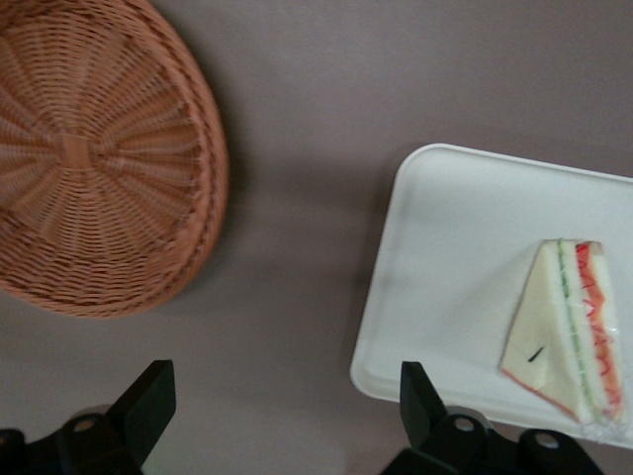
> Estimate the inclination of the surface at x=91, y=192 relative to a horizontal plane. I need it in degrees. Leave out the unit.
1
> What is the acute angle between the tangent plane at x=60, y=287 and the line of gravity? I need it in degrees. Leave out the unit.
37
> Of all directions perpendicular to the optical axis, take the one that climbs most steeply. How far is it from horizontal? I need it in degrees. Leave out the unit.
20
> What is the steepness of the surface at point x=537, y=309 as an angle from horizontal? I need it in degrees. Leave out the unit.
69
